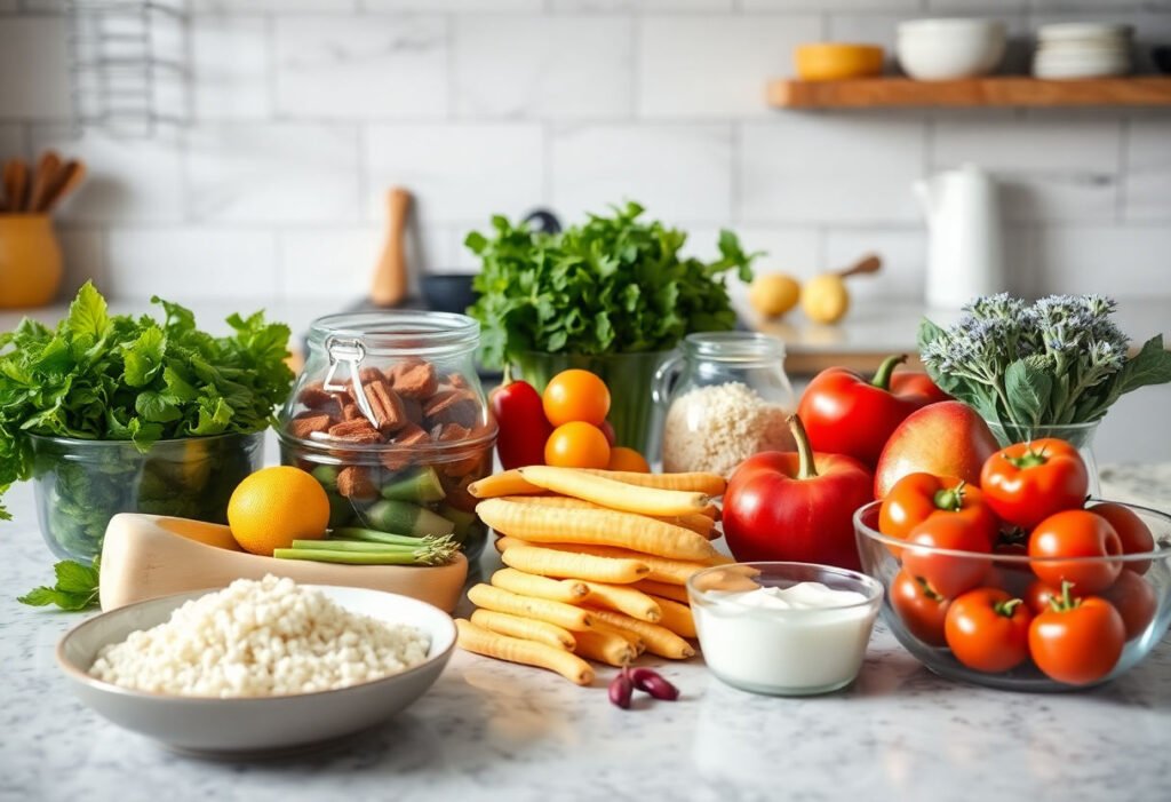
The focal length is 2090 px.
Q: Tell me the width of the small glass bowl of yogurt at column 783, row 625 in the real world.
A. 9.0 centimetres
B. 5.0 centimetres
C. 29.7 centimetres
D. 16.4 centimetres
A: A
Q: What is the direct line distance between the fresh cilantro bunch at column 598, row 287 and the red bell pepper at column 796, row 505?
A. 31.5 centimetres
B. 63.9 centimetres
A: A
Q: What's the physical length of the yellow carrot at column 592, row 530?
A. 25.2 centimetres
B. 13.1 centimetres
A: B
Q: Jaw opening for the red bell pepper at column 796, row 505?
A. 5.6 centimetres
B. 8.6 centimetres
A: B
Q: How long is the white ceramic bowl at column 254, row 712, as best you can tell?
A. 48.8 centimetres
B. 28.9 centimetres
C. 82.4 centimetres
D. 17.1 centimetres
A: D
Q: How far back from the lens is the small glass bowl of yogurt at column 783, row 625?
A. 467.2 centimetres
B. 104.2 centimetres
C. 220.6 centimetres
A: B
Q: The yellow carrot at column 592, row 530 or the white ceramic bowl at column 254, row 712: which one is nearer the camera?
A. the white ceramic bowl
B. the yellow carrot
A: A
